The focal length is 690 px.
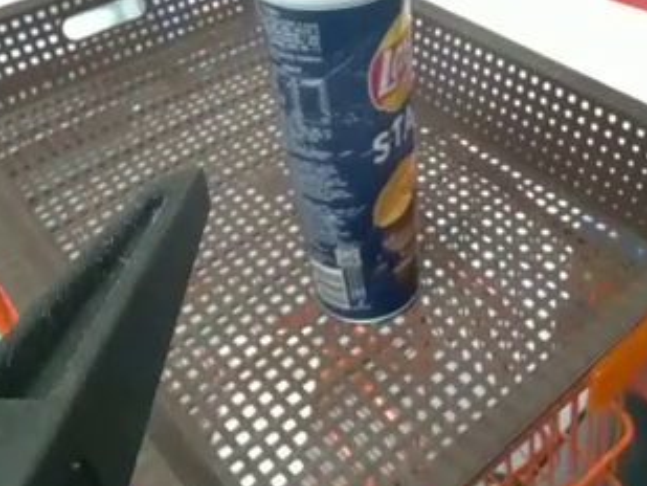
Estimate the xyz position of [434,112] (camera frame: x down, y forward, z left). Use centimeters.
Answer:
(-10.8, 56.3, -9.3)

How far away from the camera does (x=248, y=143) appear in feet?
1.84

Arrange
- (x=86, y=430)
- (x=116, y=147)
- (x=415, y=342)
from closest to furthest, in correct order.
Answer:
(x=86, y=430) < (x=415, y=342) < (x=116, y=147)

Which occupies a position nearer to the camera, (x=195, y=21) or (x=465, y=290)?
(x=465, y=290)

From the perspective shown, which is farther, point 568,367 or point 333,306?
point 333,306

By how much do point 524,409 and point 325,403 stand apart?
141mm

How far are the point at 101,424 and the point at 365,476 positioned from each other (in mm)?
296

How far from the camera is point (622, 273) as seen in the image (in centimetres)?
42.4

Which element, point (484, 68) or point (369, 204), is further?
point (484, 68)

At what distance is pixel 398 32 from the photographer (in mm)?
304

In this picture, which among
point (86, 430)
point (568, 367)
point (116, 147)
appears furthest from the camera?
point (116, 147)

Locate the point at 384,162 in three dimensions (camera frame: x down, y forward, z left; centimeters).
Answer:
(-4.1, 34.9, -3.2)

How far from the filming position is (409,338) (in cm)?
42.1

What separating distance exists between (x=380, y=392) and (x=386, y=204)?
0.359 ft

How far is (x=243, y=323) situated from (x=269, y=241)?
0.214 feet

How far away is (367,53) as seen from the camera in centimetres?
30.0

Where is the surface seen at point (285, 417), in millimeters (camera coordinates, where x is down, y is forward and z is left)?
(97, 398, 19)

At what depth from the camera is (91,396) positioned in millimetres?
91

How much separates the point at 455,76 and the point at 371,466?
0.31m

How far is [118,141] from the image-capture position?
0.59m

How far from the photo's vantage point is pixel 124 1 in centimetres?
65.8

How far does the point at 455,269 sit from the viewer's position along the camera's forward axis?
453 mm

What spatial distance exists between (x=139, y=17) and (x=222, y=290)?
0.32 m
